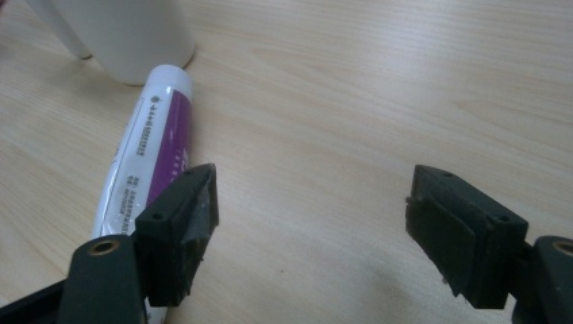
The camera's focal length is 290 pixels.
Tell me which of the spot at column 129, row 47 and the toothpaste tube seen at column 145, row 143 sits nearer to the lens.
the toothpaste tube seen at column 145, row 143
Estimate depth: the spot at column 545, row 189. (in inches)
5.4 inches
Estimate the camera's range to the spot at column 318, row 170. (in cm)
15.7 centimetres
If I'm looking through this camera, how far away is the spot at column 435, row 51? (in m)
0.200 metres
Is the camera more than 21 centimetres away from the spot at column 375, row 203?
no
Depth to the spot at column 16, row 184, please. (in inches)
6.8 inches
